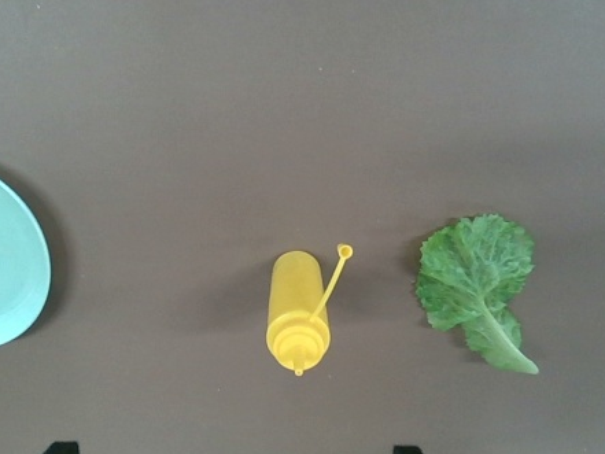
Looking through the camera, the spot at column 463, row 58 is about forty-seven centimetres away.
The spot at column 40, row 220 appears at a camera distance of fifty centimetres.
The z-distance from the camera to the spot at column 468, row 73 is forty-seven centimetres.
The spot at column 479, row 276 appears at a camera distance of fifty-one centimetres.
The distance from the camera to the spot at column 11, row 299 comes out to fifty-two centimetres.
